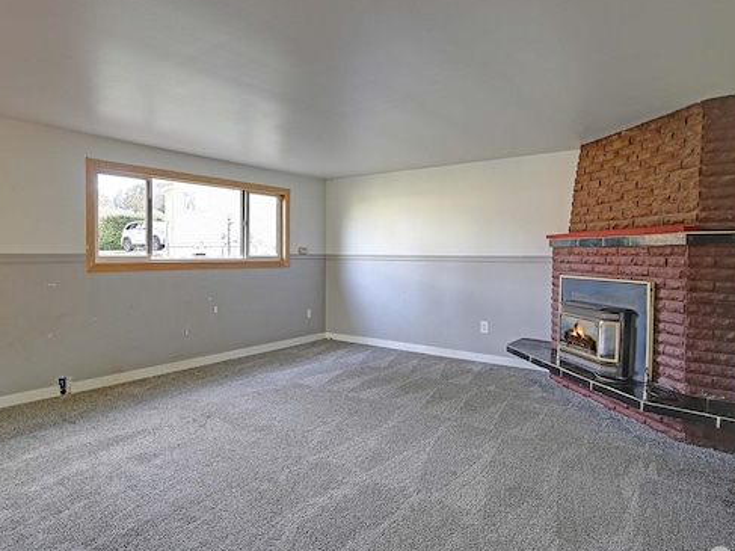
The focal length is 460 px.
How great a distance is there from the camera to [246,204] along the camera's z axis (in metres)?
5.56

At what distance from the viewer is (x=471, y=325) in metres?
5.43

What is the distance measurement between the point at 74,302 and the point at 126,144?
5.13 ft

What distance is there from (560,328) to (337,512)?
2966 mm

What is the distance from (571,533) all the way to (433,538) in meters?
0.62

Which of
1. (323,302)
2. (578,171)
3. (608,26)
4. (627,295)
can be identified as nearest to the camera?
(608,26)

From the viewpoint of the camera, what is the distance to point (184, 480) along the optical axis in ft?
8.07

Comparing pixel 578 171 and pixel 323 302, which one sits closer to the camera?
pixel 578 171

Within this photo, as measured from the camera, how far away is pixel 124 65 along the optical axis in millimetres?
2466

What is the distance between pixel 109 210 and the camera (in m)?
4.22

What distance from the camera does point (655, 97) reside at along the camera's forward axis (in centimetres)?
315

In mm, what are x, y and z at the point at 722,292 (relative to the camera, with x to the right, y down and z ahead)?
(2238, 100, 3054)

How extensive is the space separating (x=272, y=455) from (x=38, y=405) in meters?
2.22

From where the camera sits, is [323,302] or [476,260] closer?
[476,260]

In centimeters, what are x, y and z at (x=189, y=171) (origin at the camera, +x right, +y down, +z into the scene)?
(-193, -113, 478)

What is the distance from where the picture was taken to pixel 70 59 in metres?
2.37

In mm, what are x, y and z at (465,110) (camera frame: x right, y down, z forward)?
(724, -1231, 3426)

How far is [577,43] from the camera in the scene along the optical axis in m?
2.32

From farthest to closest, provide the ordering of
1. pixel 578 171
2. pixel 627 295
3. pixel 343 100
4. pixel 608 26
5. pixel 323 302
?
1. pixel 323 302
2. pixel 578 171
3. pixel 627 295
4. pixel 343 100
5. pixel 608 26

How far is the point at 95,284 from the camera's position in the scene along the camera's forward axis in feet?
13.4

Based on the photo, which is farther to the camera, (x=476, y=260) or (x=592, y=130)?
(x=476, y=260)

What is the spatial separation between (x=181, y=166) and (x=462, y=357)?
3.82 metres

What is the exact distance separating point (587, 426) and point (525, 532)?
62.3 inches
